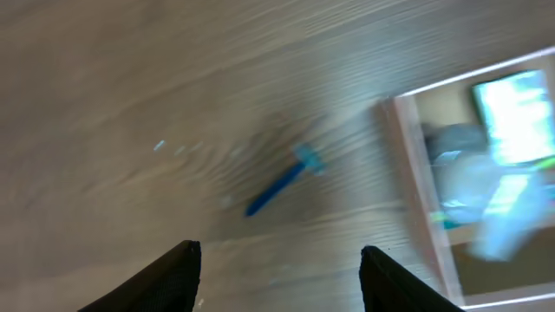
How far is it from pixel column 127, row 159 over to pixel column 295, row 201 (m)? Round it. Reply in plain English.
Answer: Around 0.23 m, point to point.
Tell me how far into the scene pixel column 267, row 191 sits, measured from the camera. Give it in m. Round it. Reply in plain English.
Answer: Close to 0.35 m.
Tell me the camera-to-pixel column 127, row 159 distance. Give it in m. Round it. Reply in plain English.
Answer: 0.38 m, roughly.
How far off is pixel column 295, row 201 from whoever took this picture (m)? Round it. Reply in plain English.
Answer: That's 0.35 m.
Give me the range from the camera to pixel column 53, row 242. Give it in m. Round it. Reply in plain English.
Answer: Pixel column 53, row 242 sits about 0.42 m away.
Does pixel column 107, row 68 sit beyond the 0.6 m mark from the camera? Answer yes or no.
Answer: no
